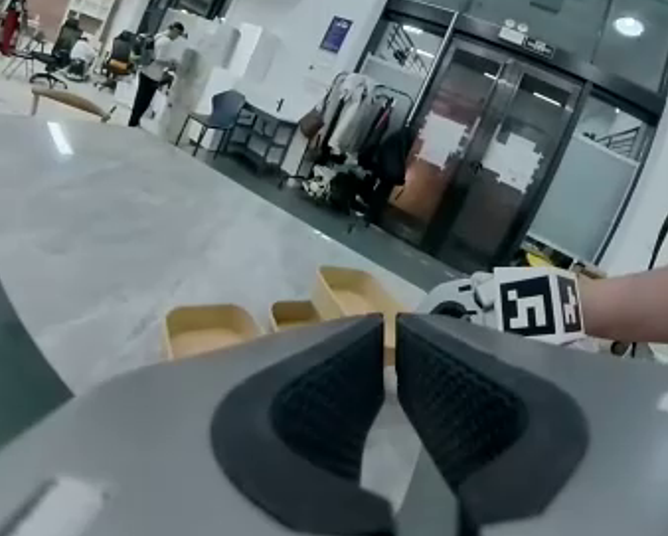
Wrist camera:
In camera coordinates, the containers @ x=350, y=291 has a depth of 49cm.
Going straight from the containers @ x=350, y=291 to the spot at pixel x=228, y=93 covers 349cm.
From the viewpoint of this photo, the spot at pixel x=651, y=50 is 147cm away.
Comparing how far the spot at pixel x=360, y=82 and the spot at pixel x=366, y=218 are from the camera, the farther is the spot at pixel x=366, y=218.
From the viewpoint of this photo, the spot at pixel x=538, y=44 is 201cm away.
